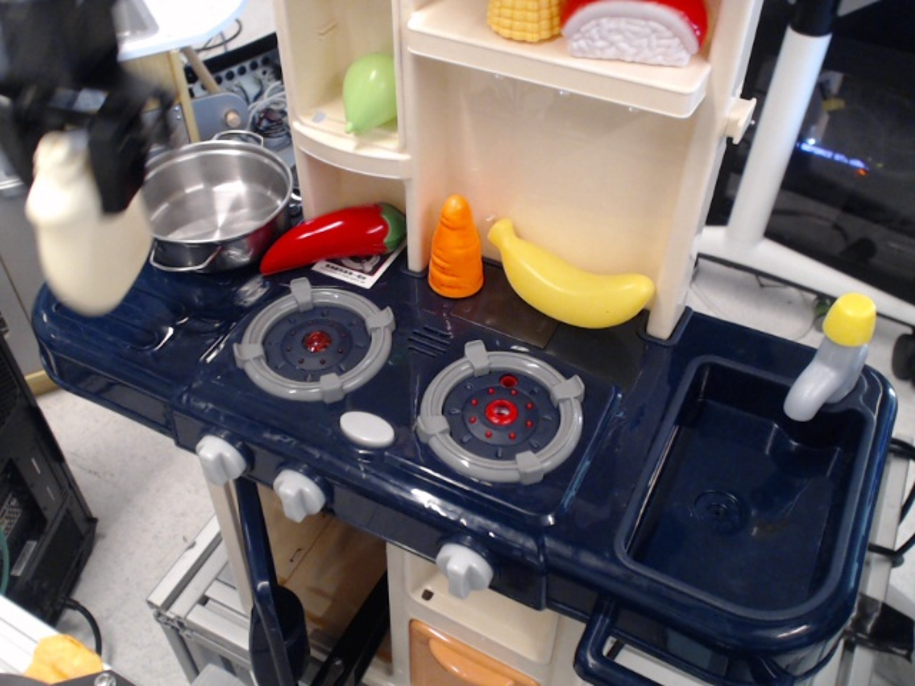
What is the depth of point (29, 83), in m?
0.344
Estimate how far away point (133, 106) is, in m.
0.362
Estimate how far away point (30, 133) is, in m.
0.383
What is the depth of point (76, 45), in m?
0.341
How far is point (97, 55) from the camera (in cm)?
35.8
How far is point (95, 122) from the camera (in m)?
0.354
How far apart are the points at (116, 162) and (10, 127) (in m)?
0.048
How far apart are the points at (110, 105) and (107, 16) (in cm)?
3.8
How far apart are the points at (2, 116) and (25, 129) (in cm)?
2.1
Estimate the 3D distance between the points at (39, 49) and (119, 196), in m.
0.069
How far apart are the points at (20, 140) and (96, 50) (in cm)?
5.6
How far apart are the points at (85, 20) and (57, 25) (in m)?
0.019
